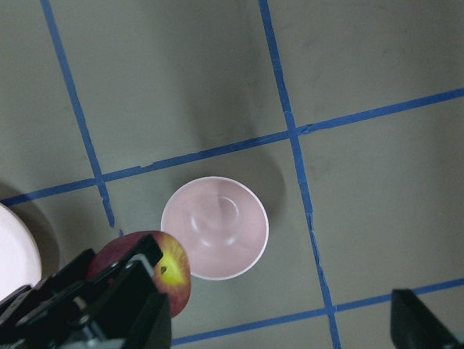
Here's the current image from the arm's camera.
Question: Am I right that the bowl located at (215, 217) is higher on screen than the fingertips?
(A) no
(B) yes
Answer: B

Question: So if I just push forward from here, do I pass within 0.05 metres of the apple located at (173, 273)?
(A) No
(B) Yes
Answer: A

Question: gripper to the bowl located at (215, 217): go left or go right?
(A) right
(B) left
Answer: B

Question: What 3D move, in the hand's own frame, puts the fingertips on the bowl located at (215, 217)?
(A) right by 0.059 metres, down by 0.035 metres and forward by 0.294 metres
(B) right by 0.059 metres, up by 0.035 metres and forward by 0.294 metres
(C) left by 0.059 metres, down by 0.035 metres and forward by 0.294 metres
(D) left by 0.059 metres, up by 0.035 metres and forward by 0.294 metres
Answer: C

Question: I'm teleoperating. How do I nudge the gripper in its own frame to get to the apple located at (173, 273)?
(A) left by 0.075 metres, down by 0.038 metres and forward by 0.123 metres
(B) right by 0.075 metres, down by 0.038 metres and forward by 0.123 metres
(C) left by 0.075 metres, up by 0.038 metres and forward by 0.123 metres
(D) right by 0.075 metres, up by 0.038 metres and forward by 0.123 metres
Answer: A

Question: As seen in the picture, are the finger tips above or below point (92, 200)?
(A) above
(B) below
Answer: B

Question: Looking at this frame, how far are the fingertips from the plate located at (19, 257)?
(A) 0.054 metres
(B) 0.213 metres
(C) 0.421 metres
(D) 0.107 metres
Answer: C

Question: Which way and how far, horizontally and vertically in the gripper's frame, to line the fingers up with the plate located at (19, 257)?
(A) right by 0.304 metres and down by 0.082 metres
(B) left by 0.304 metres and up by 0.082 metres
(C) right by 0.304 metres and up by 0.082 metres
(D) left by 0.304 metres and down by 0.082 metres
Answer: D

